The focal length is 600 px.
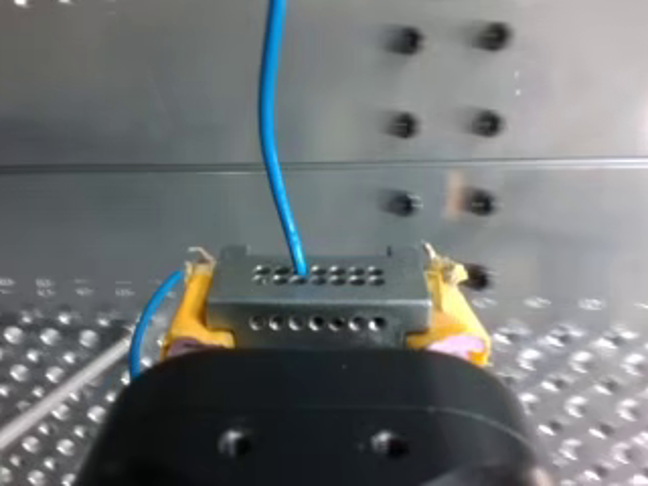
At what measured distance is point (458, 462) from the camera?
6.9cm

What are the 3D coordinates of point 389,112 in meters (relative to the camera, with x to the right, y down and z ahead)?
(0.026, -0.051, 0.236)

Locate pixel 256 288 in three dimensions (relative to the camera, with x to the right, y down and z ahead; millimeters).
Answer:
(-14, 9, 122)

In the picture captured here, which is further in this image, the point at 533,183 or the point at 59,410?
the point at 59,410

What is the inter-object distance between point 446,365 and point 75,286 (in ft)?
0.780

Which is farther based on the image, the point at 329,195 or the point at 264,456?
the point at 329,195

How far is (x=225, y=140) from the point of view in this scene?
0.824 feet

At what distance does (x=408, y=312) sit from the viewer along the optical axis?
0.118 m

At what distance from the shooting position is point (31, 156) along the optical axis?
0.269m

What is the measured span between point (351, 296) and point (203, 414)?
0.049 meters

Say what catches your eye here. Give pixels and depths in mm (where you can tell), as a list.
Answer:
- blue cable (270, 142)
- grey connector (314, 294): 120 mm

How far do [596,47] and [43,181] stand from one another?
0.232 meters

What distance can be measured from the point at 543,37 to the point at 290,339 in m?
0.160

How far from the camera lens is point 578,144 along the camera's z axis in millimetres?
227

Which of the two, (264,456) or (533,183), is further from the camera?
(533,183)

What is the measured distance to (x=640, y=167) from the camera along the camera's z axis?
225mm

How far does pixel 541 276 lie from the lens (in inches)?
9.51

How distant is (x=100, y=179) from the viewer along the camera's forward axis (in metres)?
0.266
